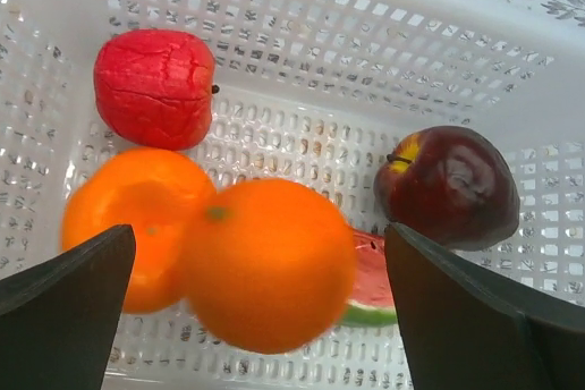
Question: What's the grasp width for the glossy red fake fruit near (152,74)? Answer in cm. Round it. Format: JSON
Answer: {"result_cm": 6}

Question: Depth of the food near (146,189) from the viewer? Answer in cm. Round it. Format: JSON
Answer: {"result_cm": 22}

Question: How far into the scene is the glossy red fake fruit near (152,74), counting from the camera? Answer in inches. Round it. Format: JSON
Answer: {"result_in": 9}

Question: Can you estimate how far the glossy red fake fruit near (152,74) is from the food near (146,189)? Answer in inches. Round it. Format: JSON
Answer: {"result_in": 2}

